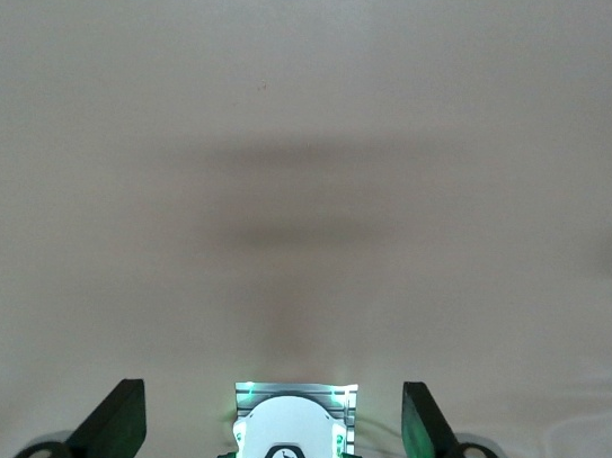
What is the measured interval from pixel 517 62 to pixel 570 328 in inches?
15.58

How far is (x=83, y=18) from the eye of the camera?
0.48 m

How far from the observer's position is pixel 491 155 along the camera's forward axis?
0.54 m

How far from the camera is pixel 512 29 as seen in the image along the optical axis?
0.48m

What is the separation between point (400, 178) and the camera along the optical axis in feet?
1.82

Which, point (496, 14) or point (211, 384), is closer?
point (496, 14)

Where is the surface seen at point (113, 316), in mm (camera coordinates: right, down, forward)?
(-287, 131, 646)

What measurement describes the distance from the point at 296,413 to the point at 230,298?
213 mm

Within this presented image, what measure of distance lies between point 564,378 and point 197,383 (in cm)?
57.6

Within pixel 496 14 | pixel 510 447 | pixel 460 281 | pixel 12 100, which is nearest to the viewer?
pixel 496 14

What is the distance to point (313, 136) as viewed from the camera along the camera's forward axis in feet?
1.75

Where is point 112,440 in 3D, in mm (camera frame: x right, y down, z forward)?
(-56, 61, 124)

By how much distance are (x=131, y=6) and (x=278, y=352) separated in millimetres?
501

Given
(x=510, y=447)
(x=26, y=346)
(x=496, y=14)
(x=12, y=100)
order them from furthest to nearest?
(x=510, y=447), (x=26, y=346), (x=12, y=100), (x=496, y=14)

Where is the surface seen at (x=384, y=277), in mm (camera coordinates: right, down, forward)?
(110, 68, 612)

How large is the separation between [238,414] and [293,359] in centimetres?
15.0

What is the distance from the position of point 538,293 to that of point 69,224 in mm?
658

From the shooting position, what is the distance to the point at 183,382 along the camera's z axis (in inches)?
27.37

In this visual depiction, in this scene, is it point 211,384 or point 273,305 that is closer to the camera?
point 273,305

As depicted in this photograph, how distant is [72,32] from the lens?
490 millimetres

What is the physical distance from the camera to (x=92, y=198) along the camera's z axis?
0.57 metres

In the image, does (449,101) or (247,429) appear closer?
(449,101)

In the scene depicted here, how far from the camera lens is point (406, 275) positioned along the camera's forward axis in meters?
0.61
